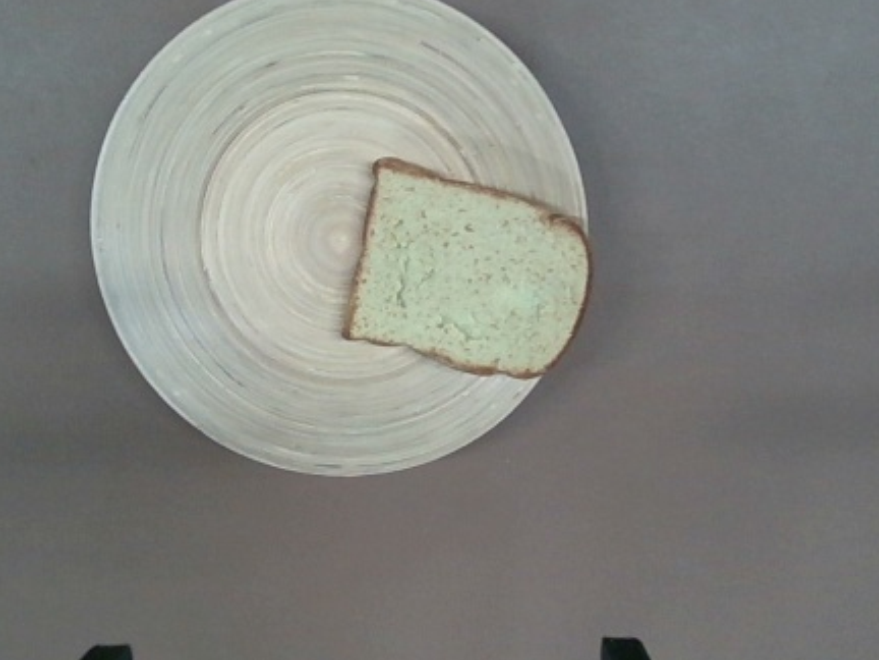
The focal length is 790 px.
Input: From the gripper camera's point of view, where exactly is the bread? Please answer with x, y, z in centimeters using the axes x right, y down, z forward.
Output: [3.0, -4.8, 47.9]
